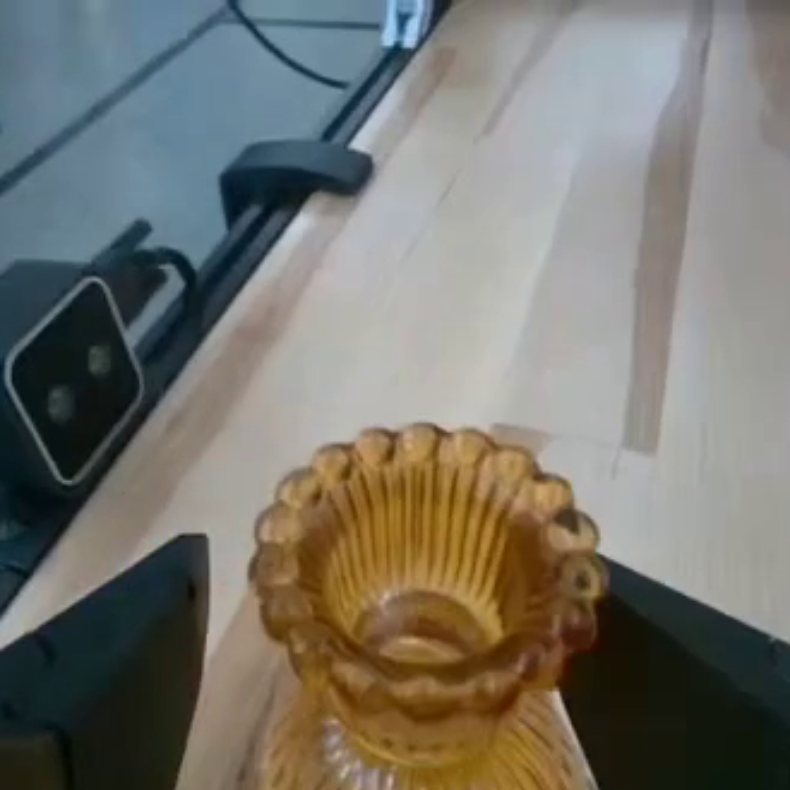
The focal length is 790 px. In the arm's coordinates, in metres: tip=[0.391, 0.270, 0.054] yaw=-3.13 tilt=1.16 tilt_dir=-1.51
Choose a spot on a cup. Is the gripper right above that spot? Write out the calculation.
Cup: at (291, 541)
Spot straight below the gripper: (381, 572)
Error right in the picture ≈ -0.010 m
Error up in the picture ≈ -0.008 m (as if seen from straight overhead; perspective puts the point's pixel above the landing spot)
Picture right, in the arm's axes = (cos(yaw), sin(yaw)) = (cos(-3.13), sin(-3.13)) = (-1.000, -0.012)
Picture up, in the arm's axes = (-sin(yaw), cos(yaw)) = (0.012, -1.000)
Move = error right × picture right + error up × picture up = -0.010 × (-1.000, -0.012) + (-0.008) × (0.012, -1.000) = (0.010, 0.008) m
Target = tip + move = (0.391, 0.270) + (0.010, 0.008) = (0.401, 0.278) m
Length of the move = √(0.010² + 0.008²) = 0.013 m
Lined up (within 0.02 m)? 0.013 < 0.02, so yes
